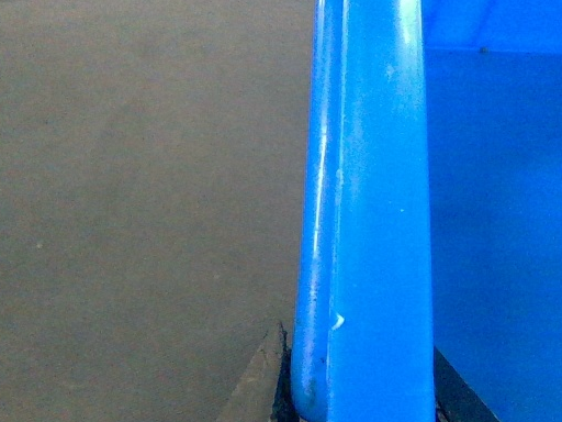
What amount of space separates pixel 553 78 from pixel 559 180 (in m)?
0.069

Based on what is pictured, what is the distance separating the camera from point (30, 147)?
0.516 meters

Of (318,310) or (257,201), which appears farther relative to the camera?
(257,201)

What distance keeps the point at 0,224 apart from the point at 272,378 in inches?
17.75

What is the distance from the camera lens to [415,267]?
0.066 m

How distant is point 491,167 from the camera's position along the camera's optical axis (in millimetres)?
249

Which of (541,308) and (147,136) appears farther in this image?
(147,136)

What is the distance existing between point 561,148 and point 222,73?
0.433 m

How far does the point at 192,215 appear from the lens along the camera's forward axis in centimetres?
42.9

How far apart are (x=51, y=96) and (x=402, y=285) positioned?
62.2cm

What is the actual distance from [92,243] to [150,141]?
0.479 ft

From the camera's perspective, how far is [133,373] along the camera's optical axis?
1.068ft

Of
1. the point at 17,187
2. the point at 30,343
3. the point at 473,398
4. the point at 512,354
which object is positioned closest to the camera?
the point at 473,398

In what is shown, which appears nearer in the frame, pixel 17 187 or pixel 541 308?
pixel 541 308

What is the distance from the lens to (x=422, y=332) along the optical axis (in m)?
0.062

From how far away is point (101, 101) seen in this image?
0.567m

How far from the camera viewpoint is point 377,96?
7.8cm

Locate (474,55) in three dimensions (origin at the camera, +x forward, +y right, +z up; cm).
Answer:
(27.5, 12.1, 9.8)

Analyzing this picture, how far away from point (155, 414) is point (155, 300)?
0.092 meters

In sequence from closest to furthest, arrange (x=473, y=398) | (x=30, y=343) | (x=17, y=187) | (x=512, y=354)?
(x=473, y=398)
(x=512, y=354)
(x=30, y=343)
(x=17, y=187)

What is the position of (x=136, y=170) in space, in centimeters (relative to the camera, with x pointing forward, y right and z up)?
(47.7, -15.0, 4.1)

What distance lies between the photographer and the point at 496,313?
215 millimetres

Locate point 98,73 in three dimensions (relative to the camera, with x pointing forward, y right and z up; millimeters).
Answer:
(609, -239, 181)
